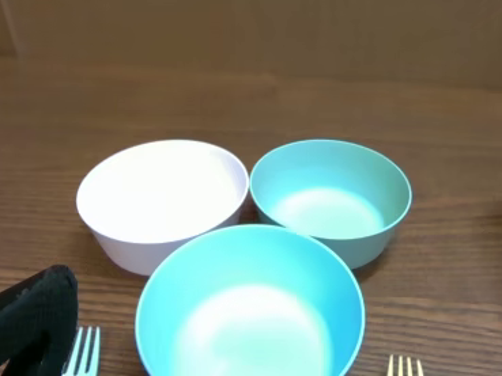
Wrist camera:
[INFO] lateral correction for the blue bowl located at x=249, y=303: Left
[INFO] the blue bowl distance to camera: 28cm
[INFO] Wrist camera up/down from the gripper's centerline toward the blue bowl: Down
